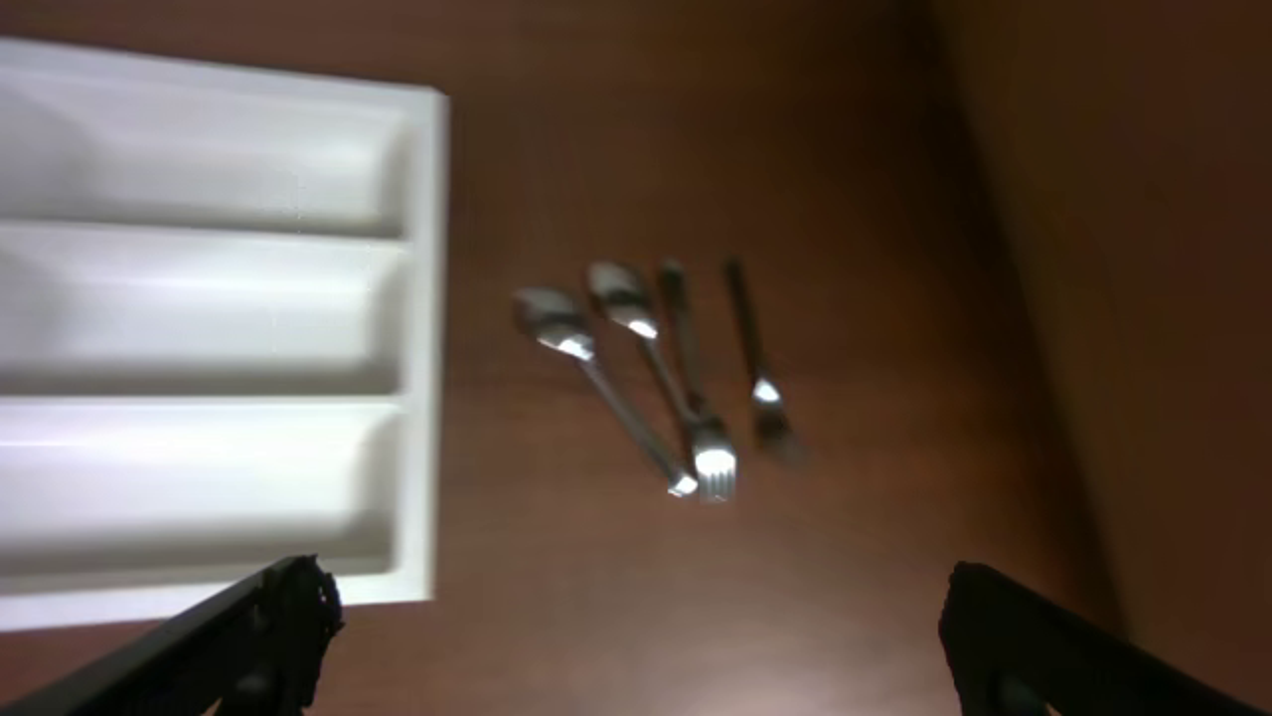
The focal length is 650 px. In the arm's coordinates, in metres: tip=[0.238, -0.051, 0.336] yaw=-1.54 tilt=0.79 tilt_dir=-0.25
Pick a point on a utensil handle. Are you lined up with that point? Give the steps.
Utensil handle: pixel (668, 277)
Where the gripper would land if lowered vertically: (489, 574)
Error right in the image: about 0.123 m
Error up in the image: about 0.222 m
Image right, in the arm's axes = (cos(yaw), sin(yaw)) = (cos(-1.54), sin(-1.54)) = (0.031, -1.000)
Image up, in the arm's axes = (-sin(yaw), cos(yaw)) = (1.000, 0.031)
Move = error right * image right + error up * image up = 0.123 * (0.031, -1.000) + 0.222 * (1.000, 0.031) = (0.226, -0.116) m
Goal = tip + move = (0.238, -0.051) + (0.226, -0.116) = (0.464, -0.167) m
Distance to move = sqrt(0.226^2 + (-0.116)^2) = 0.254 m
Lined up (within 0.02 m)? 0.254 >= 0.02, so no
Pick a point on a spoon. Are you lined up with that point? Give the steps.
Spoon: pixel (549, 317)
Where the gripper would land if lowered vertically: (489, 574)
Error right in the image: about 0.030 m
Error up in the image: about 0.178 m
Image right, in the arm's axes = (cos(yaw), sin(yaw)) = (cos(-1.54), sin(-1.54)) = (0.031, -1.000)
Image up, in the arm's axes = (-sin(yaw), cos(yaw)) = (1.000, 0.031)
Move = error right * image right + error up * image up = 0.030 * (0.031, -1.000) + 0.178 * (1.000, 0.031) = (0.179, -0.024) m
Goal = tip + move = (0.238, -0.051) + (0.179, -0.024) = (0.417, -0.075) m
Distance to move = sqrt(0.179^2 + (-0.024)^2) = 0.181 m
Lined up (within 0.02 m)? 0.181 >= 0.02, so no
